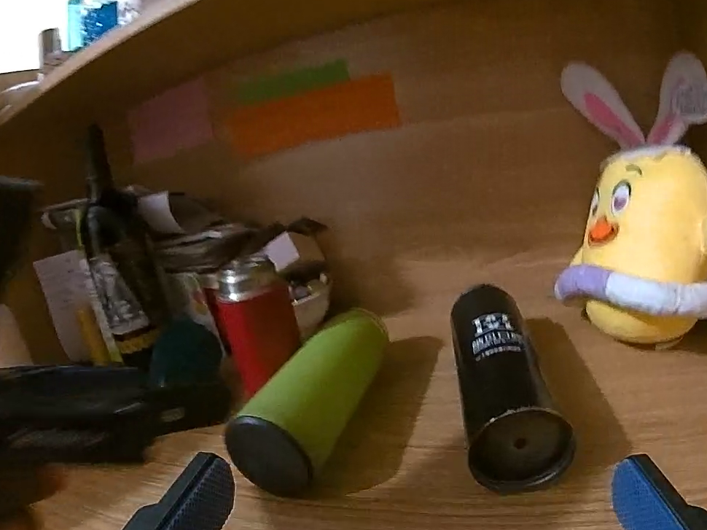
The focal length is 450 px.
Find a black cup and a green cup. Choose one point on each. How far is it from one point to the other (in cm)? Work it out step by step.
Black cup: at (516, 433), depth ≈ 24.7 cm
Green cup: at (281, 436), depth ≈ 25.4 cm
Offset in the image plane ≈ 13.7 cm
Depth offset = 25.4 − 24.7 = 0.7 cm
Straight-line distance = √(offset in the image plane² + depth offset²) = √(13.7² + 0.7²) = 13.7 cm
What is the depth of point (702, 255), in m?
0.304
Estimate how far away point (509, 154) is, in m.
0.457
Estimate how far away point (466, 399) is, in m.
0.282
